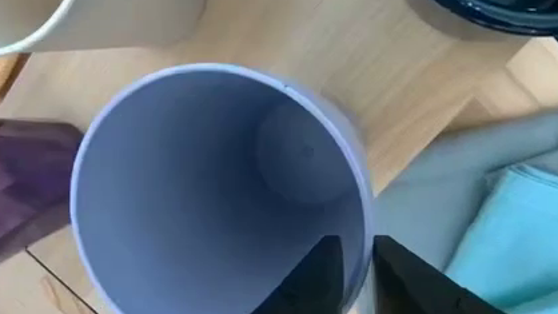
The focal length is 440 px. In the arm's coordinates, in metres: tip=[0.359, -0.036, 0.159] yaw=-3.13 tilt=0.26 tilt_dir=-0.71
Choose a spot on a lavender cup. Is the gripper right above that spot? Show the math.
Lavender cup: pixel (218, 195)
Spot straight below the gripper: (386, 169)
Error right in the picture ≈ -0.060 m
Error up in the picture ≈ 0.001 m
Picture right, in the arm's axes = (cos(yaw), sin(yaw)) = (cos(-3.13), sin(-3.13)) = (-1.000, -0.012)
Picture up, in the arm's axes = (-sin(yaw), cos(yaw)) = (0.012, -1.000)
Move = error right * picture right + error up * picture up = -0.060 * (-1.000, -0.012) + 0.001 * (0.012, -1.000) = (0.060, 0.000) m
Goal = tip + move = (0.359, -0.036) + (0.060, 0.000) = (0.419, -0.036) m
Length of the move = sqrt(0.060^2 + 0.000^2) = 0.060 m
Lined up (within 0.02 m)? 0.060 >= 0.02, so no
